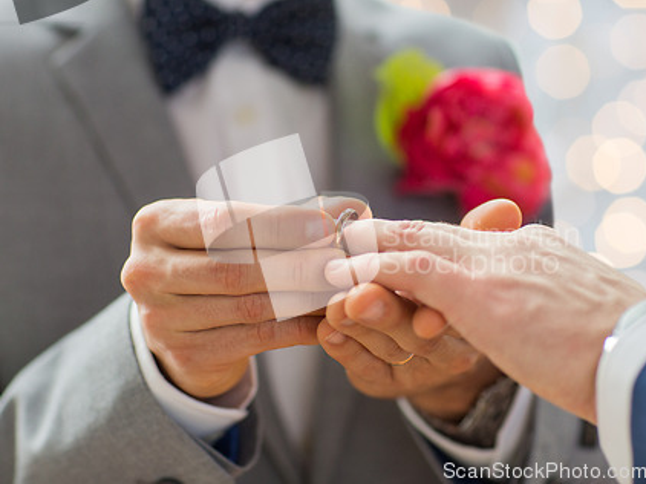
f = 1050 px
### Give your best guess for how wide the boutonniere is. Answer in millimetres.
about 92 mm

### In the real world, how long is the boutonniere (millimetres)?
about 129 mm

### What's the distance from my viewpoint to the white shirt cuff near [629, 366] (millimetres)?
about 440 mm

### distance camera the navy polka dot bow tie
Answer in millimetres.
about 669 mm

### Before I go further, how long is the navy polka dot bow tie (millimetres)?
about 122 mm

